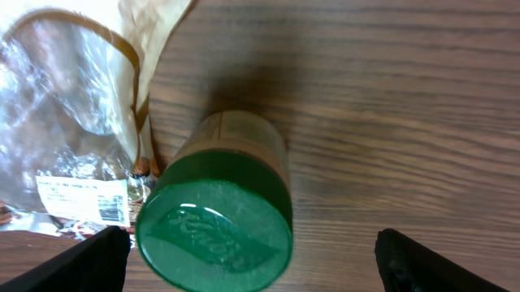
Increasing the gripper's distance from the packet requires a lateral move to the right.
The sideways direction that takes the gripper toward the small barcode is left.
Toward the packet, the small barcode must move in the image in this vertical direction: up.
